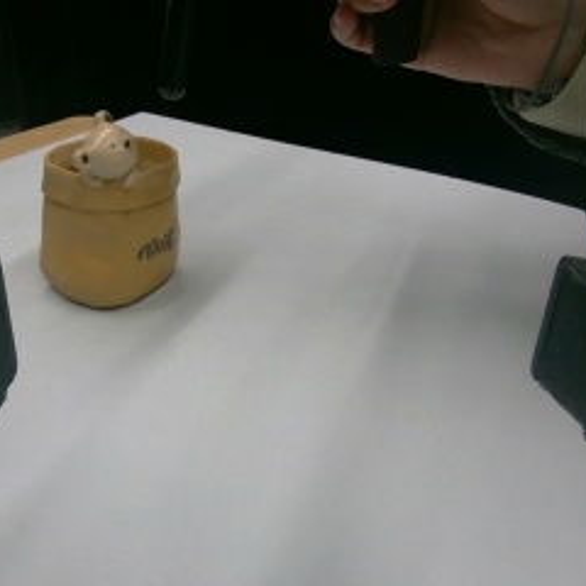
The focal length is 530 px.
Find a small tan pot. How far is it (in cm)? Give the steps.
Position in the image: (108, 250)
Edges: (42, 222), (177, 222)
Size in pixels = 177 - 42 = 135 px
Physical size ~ 7.5 cm
Distance = focal length * physical size / size in pixels = 530 * 7.5 / 135 = 29.4 cm
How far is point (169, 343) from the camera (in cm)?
28.8
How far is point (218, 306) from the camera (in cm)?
32.2
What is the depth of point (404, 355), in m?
0.29
